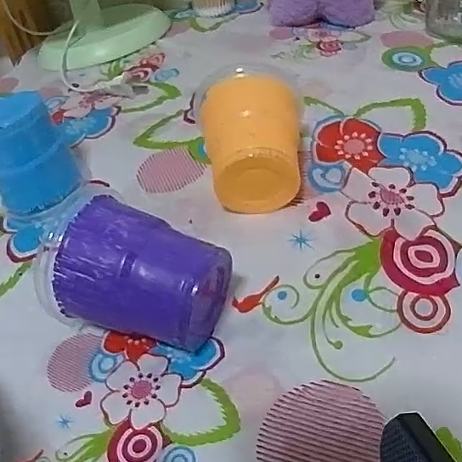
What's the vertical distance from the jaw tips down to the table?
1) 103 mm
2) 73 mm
1
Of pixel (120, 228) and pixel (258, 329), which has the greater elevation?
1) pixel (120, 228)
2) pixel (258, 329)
1
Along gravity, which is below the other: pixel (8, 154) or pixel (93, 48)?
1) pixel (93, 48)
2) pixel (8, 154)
1
